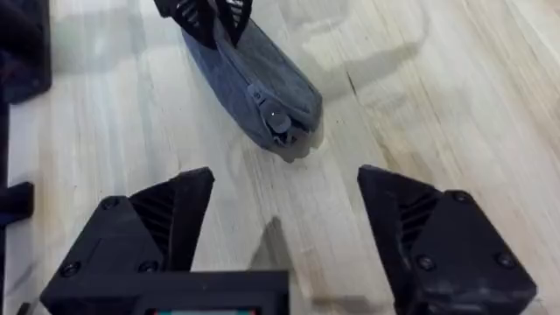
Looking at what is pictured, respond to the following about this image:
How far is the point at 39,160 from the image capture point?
0.413m

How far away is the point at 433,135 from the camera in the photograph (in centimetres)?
30.9

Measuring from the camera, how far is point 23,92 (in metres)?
0.442

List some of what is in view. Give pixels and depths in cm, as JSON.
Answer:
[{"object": "bag", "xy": [255, 73], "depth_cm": 27.5}, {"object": "table", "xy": [420, 105], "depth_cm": 32.0}]

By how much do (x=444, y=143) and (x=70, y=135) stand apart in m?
0.444

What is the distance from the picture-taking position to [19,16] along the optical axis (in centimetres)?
44.3

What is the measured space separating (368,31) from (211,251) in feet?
0.959

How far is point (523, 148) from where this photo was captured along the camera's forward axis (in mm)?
287

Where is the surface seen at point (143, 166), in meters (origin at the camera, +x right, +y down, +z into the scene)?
(-0.164, 0.016, 0.375)

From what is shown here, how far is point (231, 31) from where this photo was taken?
298 mm

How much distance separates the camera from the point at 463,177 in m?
0.291

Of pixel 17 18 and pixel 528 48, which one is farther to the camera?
pixel 17 18

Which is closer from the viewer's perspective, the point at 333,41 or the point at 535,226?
the point at 535,226

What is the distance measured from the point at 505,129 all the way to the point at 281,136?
20.7cm

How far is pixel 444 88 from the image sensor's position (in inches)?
12.60

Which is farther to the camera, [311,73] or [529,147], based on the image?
[311,73]

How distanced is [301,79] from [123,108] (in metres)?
0.238

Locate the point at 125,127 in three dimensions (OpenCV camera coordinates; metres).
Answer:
(-0.196, -0.032, 0.398)
